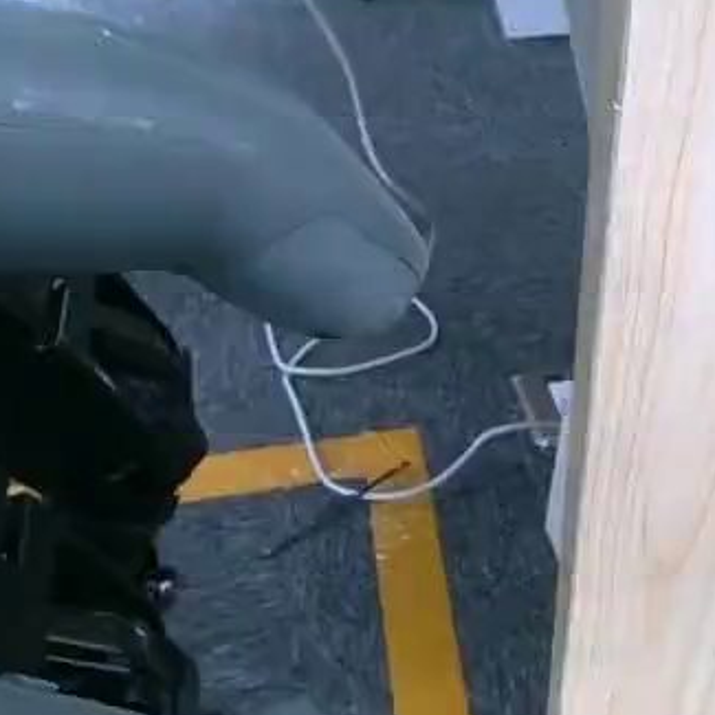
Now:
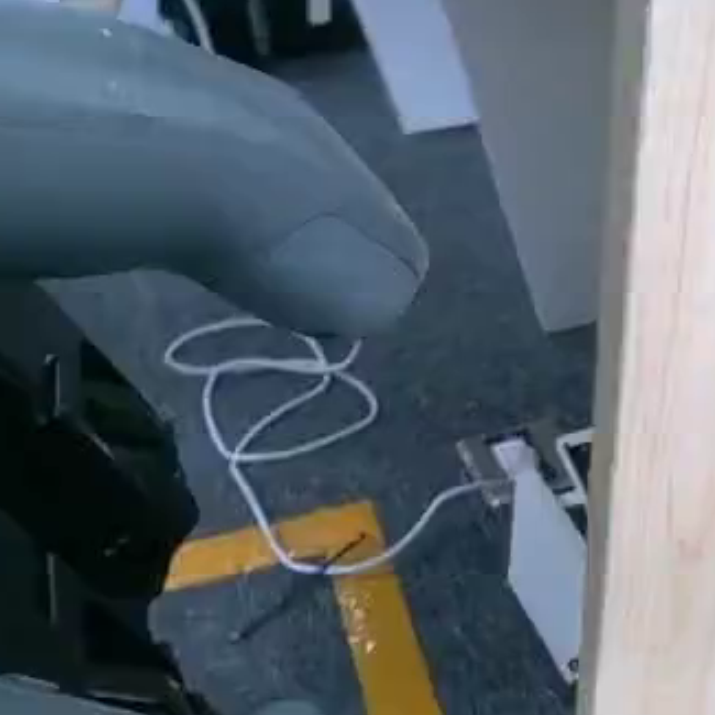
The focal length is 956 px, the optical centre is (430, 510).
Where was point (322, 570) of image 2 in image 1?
[360, 495]
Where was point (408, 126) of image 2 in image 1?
[508, 31]
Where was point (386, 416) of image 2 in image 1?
[445, 343]
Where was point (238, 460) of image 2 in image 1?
[292, 373]
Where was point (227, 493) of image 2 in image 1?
[277, 404]
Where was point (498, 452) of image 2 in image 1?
[554, 391]
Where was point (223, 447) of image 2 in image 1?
[278, 358]
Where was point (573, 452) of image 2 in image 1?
hidden
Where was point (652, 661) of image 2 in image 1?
[623, 668]
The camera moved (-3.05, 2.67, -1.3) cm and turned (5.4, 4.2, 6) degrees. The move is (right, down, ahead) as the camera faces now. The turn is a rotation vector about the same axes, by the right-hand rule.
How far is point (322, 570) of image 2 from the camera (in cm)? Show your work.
Match in image 1: (360, 495)
Lens distortion: small
Without the rotation = (360, 495) rotated by (-5.4, -4.2, -6) degrees = (292, 597)
Parallax in x = 292 - 322 = -30 px
Pixels from centre = 292 - 430 = -138 px
Depth = (focal length * move right - pixels from centre * move ahead) / parallax = (956 * (-3.05) - (-138) * (-1.3)) / (-30) = (-2915.8 - 179.4) / (-30) = -3095.2 / (-30) = 103.2 cm
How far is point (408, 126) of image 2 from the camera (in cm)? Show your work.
Match in image 1: (508, 31)
Lens distortion: small
Without the rotation = (508, 31) rotated by (-5.4, -4.2, -6) degrees = (392, 138)
Parallax in x = 392 - 408 = -16 px
Pixels from centre = 392 - 430 = -38 px
Depth = (focal length * move right - pixels from centre * move ahead) / parallax = (956 * (-3.05) - (-38) * (-1.3)) / (-16) = (-2915.8 - 49.4) / (-16) = -2965.2 / (-16) = 185.3 cm
